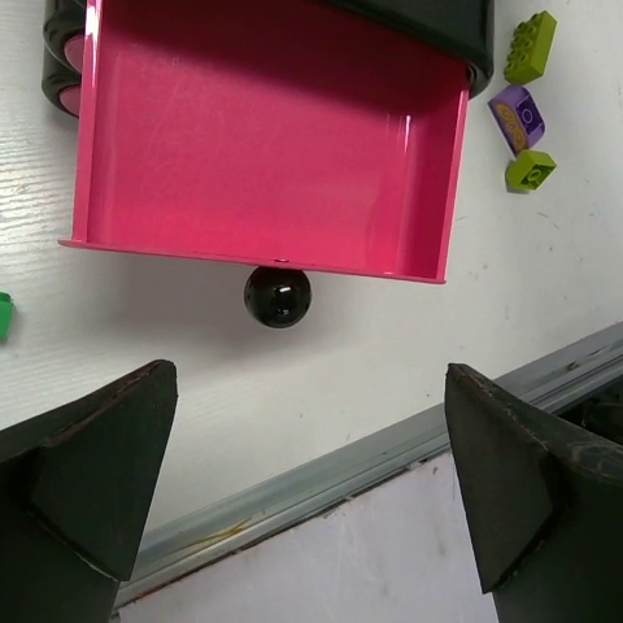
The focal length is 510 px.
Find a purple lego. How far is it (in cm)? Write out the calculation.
Location: (513, 107)
Opposite edges: (505, 90), (533, 146)
Apparent span = sqrt((533 - 505)**2 + (146 - 90)**2) = 63 px
Actual span ~ 5.9 cm
Distance = focal length * actual span / apparent span = 510 * 5.9 / 63 = 47.8 cm
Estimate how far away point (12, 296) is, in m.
0.294
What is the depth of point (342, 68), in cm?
24.3
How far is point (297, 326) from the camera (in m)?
0.385
